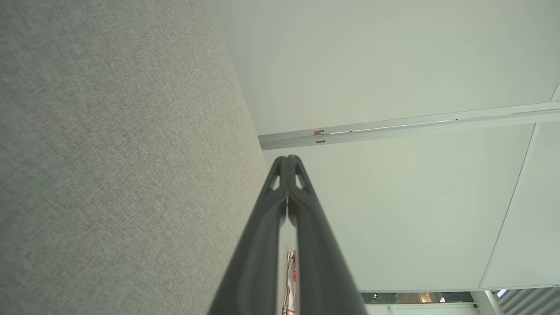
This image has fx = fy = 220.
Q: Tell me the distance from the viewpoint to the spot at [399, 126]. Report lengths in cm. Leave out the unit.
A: 69.4
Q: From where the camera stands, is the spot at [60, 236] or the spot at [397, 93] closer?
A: spot at [60, 236]
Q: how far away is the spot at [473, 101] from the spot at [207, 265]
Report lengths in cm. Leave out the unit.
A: 80.1
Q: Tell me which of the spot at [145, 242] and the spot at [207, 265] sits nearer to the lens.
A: spot at [145, 242]
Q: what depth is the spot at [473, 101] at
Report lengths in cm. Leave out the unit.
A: 61.0
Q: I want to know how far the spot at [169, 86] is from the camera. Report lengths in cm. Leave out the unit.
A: 20.2
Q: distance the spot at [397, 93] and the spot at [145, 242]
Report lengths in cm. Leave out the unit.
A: 71.7
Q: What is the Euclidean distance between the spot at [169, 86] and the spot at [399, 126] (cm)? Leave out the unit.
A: 69.9
